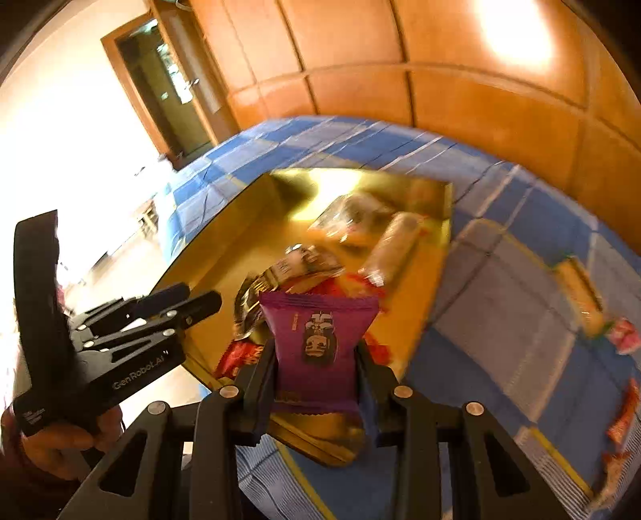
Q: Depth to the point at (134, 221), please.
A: ~1.642 metres
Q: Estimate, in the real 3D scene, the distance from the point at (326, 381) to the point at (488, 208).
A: ~0.294 metres
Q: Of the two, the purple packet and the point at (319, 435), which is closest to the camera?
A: The purple packet
